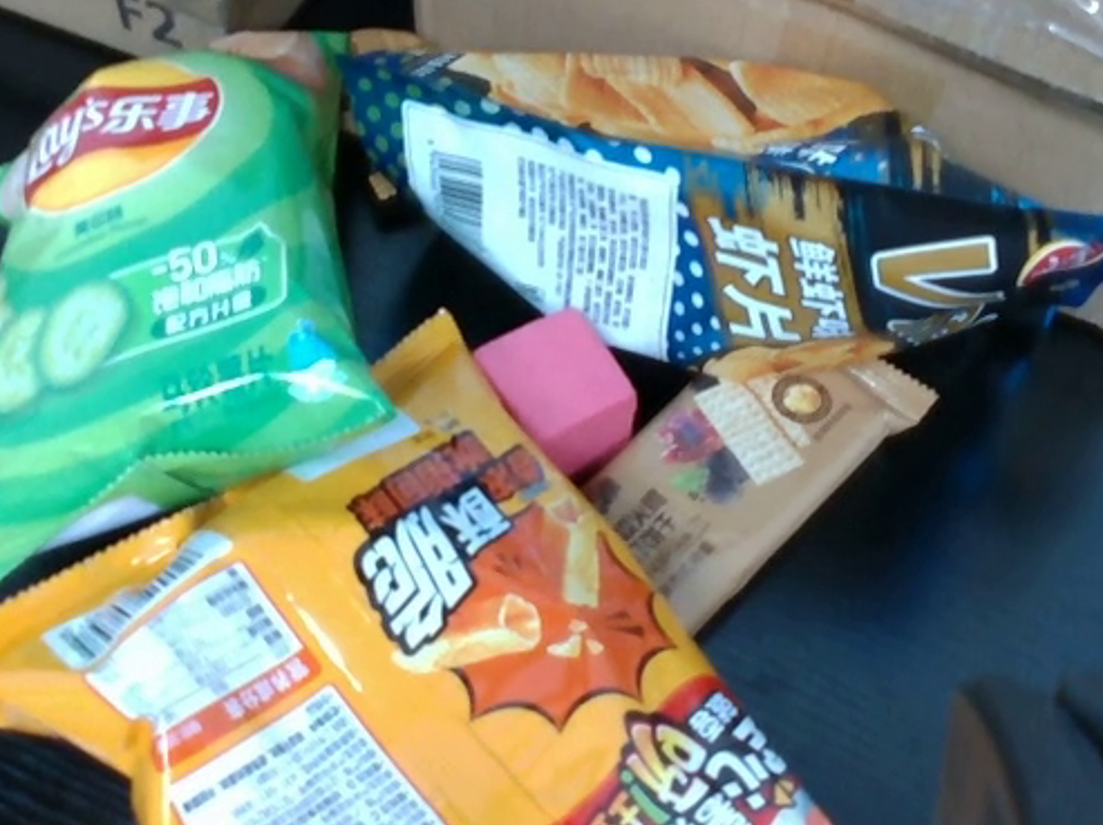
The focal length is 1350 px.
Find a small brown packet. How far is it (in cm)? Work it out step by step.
Pixel: (734, 461)
Endpoints: (692, 385), (810, 510)
Apparent span = sqrt((810 - 692)**2 + (510 - 385)**2) = 172 px
Real span ~ 5.2 cm
Distance = focal length * real span / apparent span = 1350 * 5.2 / 172 = 40.8 cm
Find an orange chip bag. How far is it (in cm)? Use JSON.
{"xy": [385, 683], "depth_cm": 31.5}
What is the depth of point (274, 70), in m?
0.42
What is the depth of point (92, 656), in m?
0.31
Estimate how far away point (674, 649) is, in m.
0.33
